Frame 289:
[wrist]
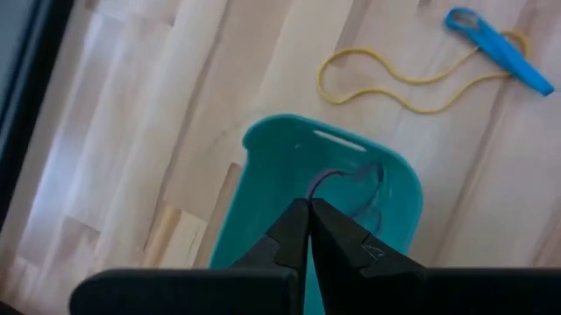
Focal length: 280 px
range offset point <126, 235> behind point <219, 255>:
0.047 m
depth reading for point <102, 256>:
0.245 m
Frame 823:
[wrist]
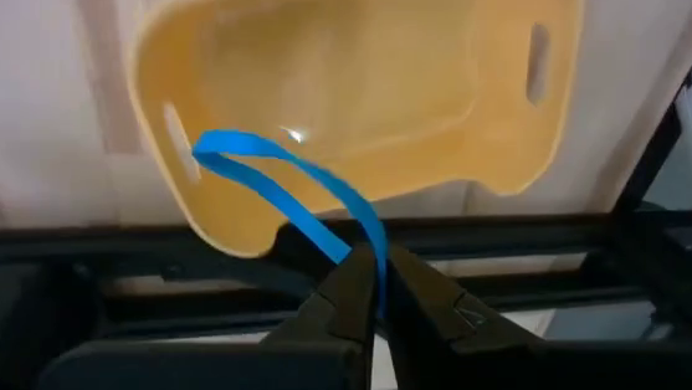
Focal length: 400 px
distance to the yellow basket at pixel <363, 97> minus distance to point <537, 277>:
-0.097 m
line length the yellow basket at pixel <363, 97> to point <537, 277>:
0.198 m
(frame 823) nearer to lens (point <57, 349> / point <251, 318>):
Point <57, 349>
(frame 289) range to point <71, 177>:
0.249 m
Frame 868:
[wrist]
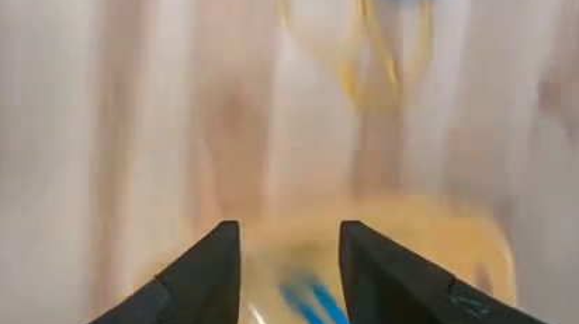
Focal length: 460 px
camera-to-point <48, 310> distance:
0.229 m
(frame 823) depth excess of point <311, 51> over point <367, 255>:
0.089 m
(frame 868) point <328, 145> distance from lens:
0.234 m
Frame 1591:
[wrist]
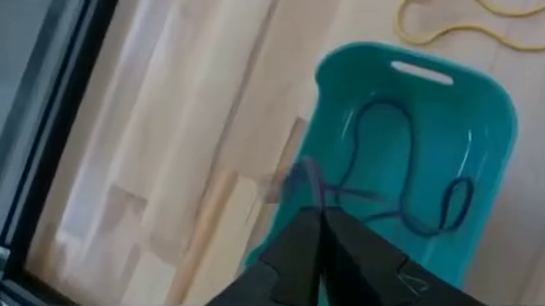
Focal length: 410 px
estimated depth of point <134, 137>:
0.330 m
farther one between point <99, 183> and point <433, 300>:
Point <99, 183>
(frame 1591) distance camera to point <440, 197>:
0.245 m
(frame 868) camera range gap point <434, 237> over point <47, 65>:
0.031 m
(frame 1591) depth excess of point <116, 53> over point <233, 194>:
0.046 m
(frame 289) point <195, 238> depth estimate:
0.231 m
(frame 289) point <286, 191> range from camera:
0.214 m
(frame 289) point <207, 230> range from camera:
0.229 m
